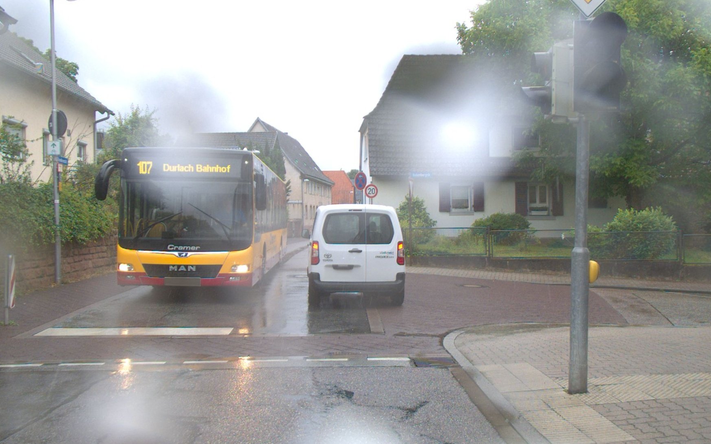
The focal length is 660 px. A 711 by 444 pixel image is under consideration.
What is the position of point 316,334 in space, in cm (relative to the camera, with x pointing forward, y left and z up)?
(928, 55, -152)

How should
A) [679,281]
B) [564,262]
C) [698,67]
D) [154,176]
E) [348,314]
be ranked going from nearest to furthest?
[348,314], [154,176], [679,281], [564,262], [698,67]

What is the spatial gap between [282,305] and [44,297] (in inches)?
186

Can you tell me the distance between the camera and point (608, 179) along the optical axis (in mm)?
27205

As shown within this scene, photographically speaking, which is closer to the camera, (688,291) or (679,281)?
(688,291)

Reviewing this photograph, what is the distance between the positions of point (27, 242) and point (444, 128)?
21664mm

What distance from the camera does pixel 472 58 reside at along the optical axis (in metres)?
6.26

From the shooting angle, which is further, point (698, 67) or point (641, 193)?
point (641, 193)

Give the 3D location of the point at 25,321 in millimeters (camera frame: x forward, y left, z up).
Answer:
(10187, 5077, -1470)

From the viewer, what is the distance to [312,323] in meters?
10.6

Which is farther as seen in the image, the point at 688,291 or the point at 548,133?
the point at 548,133

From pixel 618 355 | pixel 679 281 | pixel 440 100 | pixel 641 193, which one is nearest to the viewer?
pixel 618 355

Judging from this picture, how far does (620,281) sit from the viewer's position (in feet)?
58.2

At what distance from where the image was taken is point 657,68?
85.6ft

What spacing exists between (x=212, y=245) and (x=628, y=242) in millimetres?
12528

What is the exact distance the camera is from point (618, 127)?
26340 mm

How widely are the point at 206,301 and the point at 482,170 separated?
1975 centimetres

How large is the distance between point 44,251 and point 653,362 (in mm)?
12445

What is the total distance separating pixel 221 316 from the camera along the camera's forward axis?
1228 cm

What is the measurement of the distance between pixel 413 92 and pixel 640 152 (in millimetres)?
12378

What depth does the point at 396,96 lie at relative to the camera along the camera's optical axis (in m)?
32.7

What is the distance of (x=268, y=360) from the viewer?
7.72 metres

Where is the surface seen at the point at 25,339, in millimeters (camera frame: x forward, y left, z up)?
(9058, 4524, -1536)
